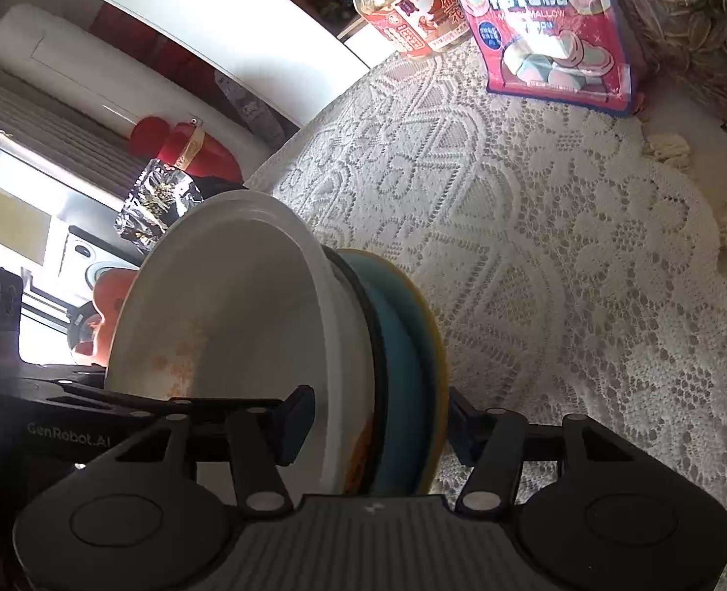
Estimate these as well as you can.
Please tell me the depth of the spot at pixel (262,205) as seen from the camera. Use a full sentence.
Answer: Seen from the camera, the spot at pixel (262,205) lies at a depth of 114 mm.
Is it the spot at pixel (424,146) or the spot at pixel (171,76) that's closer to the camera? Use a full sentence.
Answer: In the depth comparison of the spot at pixel (424,146) and the spot at pixel (171,76), the closer one is the spot at pixel (424,146).
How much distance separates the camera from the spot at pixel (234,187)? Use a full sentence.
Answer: The spot at pixel (234,187) is at a depth of 470 mm.
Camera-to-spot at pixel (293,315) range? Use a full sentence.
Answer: The spot at pixel (293,315) appears at a camera distance of 156 mm.
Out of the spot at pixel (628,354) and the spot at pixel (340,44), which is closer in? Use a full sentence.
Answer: Between the spot at pixel (340,44) and the spot at pixel (628,354), the nearer to the camera turns out to be the spot at pixel (628,354).
